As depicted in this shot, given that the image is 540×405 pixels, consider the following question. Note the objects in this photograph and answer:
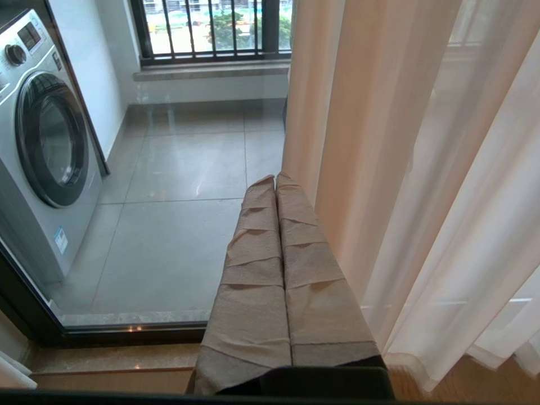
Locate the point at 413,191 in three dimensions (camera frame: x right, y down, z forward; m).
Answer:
(0.222, -0.017, 0.579)

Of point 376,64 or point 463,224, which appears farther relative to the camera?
point 463,224

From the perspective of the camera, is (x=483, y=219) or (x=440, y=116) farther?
(x=483, y=219)

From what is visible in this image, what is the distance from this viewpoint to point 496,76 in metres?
0.43

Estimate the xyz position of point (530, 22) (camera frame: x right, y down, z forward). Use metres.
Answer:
(0.268, -0.186, 0.392)

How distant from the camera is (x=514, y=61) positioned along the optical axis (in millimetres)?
418

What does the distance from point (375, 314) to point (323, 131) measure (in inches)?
19.91

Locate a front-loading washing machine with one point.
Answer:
(12, 141)

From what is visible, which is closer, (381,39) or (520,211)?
(381,39)

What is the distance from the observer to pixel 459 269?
0.76m

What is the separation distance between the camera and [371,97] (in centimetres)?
45.1

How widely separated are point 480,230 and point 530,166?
14.3 centimetres

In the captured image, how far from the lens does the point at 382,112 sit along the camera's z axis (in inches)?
18.48

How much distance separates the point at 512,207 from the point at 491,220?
0.04 meters

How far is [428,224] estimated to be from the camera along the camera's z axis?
0.60 meters

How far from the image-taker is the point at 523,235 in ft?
2.18

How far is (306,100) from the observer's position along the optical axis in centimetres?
43.5

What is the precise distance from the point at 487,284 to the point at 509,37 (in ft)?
1.67
